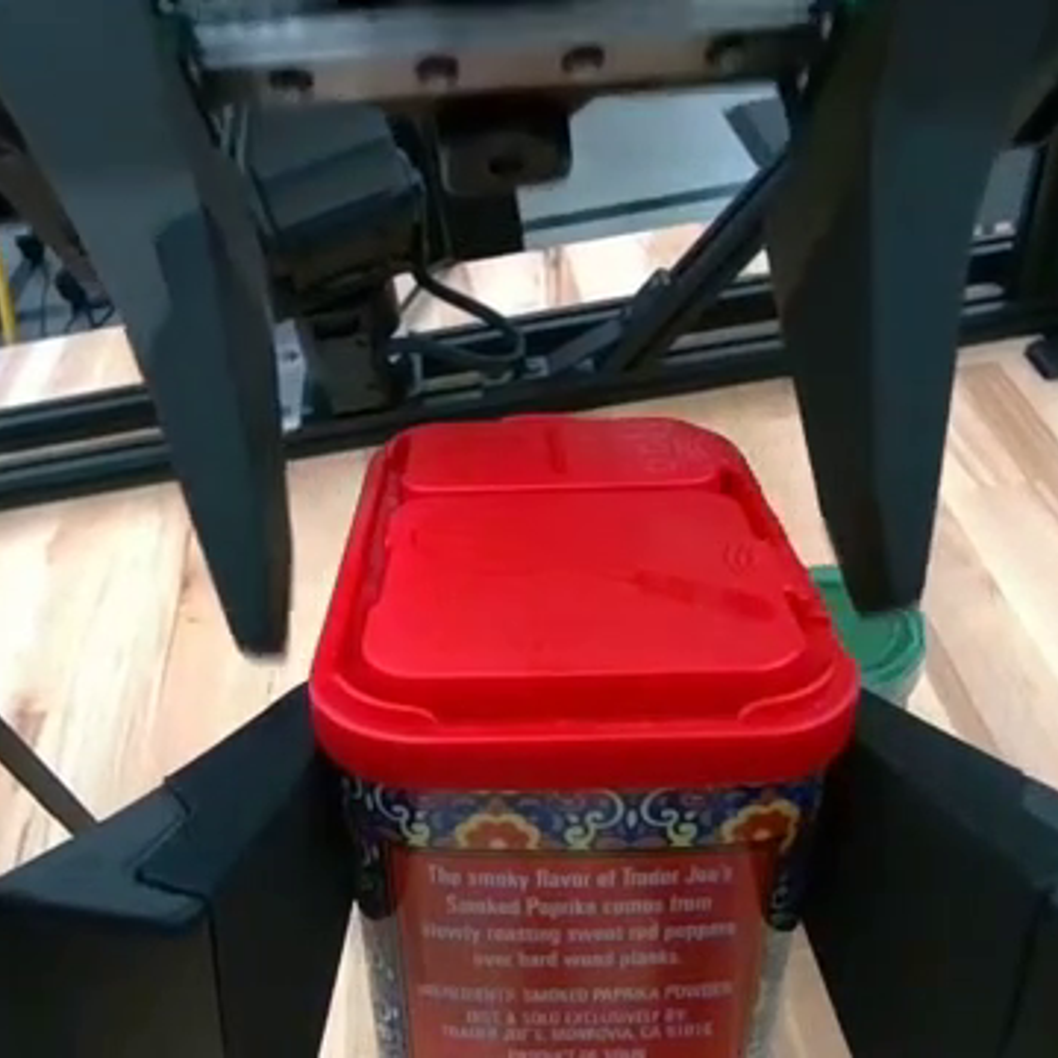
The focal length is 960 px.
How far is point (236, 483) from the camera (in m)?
0.107
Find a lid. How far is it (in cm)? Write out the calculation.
Location: (580, 642)
Endpoints: (333, 603), (821, 603)
Span in pixels = 821 - 333 = 488 px
Physical span ~ 4.3 cm
Depth = focal length * physical span / span in pixels = 960 * 4.3 / 488 = 8.5 cm
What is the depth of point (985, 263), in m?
0.514
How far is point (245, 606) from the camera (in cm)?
10.7
